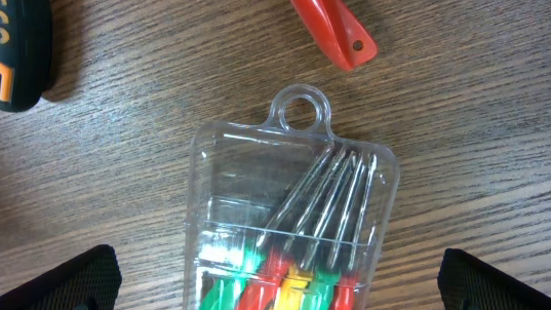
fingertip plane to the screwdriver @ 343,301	23mm
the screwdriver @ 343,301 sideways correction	right by 26mm
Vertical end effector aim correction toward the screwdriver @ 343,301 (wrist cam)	down
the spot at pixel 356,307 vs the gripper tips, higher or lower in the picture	lower
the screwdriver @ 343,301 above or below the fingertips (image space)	below
